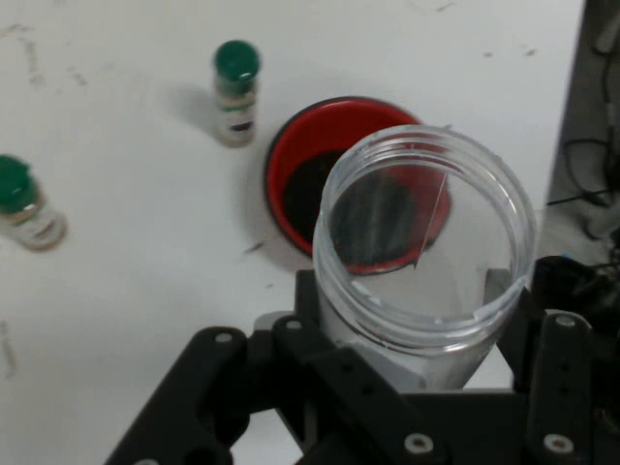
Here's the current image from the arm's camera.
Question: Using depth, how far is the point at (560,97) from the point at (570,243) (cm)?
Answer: 68.1 centimeters

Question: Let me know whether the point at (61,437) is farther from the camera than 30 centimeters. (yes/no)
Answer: Yes

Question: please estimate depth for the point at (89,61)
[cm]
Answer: 55.0 centimeters

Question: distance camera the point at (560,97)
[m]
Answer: 0.587 meters

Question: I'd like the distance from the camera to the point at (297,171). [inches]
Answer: 19.8 inches

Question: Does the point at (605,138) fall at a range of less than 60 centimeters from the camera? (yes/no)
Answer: No

